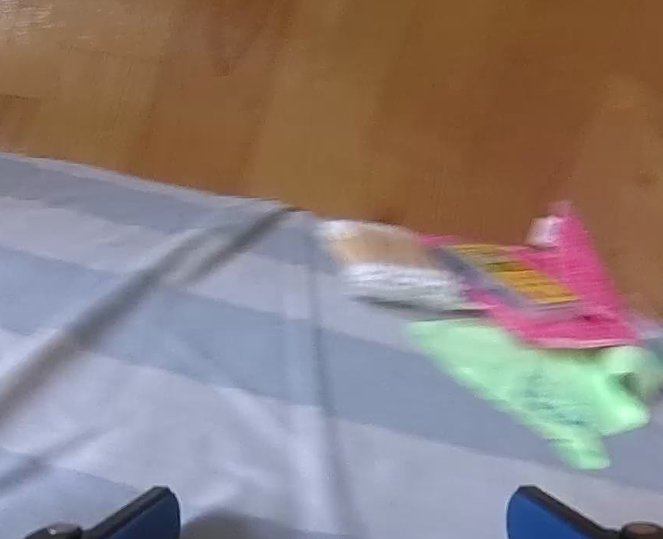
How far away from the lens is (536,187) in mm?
491

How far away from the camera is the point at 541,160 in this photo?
0.481 meters

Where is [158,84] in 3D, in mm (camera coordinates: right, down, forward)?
(-135, -148, 426)

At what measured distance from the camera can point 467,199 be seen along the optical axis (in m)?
0.485

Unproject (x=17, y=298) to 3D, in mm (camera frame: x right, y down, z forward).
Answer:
(-135, 8, 223)

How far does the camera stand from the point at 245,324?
25.6 centimetres

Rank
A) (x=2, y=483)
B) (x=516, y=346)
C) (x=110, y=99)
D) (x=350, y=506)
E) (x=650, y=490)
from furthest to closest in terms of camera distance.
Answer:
(x=110, y=99)
(x=516, y=346)
(x=650, y=490)
(x=350, y=506)
(x=2, y=483)

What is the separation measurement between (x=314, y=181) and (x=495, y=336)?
0.208m

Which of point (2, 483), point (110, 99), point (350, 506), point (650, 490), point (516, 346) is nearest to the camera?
point (2, 483)

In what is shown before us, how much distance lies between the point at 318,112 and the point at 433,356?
9.84 inches

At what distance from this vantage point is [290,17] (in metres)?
0.431

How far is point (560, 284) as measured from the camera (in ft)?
1.132

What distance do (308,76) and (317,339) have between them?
26.3 centimetres

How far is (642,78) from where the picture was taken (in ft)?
1.461

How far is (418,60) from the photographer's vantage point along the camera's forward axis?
0.446 m

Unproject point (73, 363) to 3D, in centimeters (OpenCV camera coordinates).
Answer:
(-9.7, 3.2, 19.8)

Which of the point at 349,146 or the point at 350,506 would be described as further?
the point at 349,146

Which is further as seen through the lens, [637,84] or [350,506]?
[637,84]

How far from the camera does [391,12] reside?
42.9cm

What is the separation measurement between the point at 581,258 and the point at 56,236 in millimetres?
367

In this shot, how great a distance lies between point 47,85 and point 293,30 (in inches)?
7.85

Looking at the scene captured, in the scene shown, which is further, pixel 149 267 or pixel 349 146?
pixel 349 146

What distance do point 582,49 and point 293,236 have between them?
0.989ft
